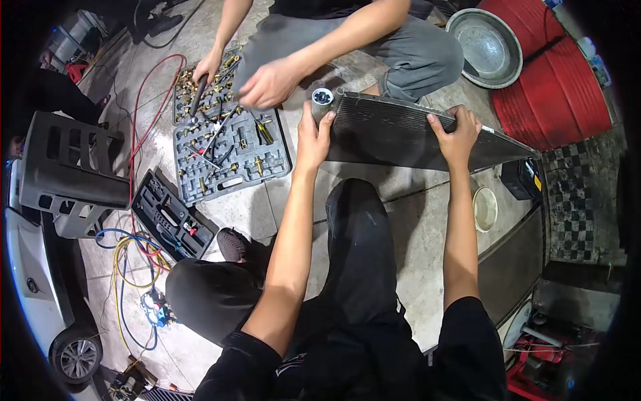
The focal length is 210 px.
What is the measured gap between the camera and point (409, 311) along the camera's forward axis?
75.6 centimetres

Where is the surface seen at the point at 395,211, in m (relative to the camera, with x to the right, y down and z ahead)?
(0.295, 0.035, 0.768)

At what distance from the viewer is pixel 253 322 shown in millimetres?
270

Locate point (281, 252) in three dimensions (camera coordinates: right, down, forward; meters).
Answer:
(-0.069, 0.088, 0.353)

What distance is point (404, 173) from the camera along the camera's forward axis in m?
0.786

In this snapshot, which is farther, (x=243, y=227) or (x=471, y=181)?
(x=471, y=181)

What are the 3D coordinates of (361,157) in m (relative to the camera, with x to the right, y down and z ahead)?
(0.140, -0.152, 0.675)

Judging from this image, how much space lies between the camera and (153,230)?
65.3 cm

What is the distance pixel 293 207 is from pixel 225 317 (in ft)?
0.747

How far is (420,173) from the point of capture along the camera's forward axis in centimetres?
78.7

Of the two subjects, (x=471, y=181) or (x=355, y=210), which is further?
(x=471, y=181)

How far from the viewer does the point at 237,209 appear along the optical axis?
0.717m

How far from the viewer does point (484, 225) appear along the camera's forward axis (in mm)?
668

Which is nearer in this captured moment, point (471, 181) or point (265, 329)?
point (265, 329)

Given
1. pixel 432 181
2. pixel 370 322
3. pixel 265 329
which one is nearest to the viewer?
pixel 265 329

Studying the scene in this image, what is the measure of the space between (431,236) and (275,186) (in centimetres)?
67.0

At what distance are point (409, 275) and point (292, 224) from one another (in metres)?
0.636

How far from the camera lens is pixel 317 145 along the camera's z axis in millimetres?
367

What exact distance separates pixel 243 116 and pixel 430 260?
0.974 meters

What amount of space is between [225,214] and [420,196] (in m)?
0.777

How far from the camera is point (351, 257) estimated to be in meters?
0.443

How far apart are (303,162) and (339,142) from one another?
20.4cm

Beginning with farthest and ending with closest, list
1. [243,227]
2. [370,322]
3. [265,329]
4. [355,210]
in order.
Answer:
[243,227] → [355,210] → [370,322] → [265,329]
